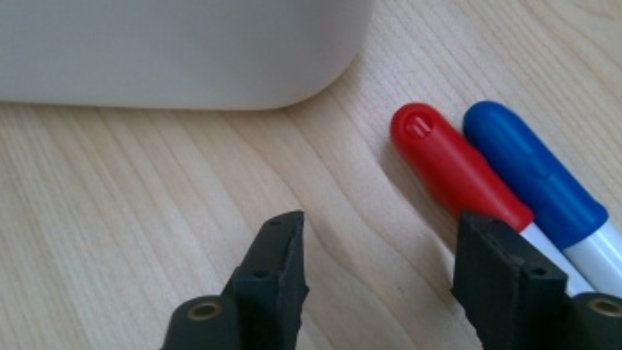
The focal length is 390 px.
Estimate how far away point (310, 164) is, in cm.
11.9
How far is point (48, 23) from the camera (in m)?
0.07
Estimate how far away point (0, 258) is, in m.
0.11
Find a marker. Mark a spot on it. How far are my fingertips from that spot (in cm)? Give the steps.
Where the fingertips would meet: at (378, 235), depth ≈ 11.2 cm
Marker: at (571, 217), depth ≈ 10.3 cm
Ahead = object depth − fingertip depth = 10.3 − 11.2 = -0.9 cm
Right of the fingertips ≈ 5.1 cm
Down from the fingertips ≈ -0.5 cm
Distance = √(ahead² + right² + down²) = √((-0.9)² + 5.1² + (-0.5)²) = 5.2 cm
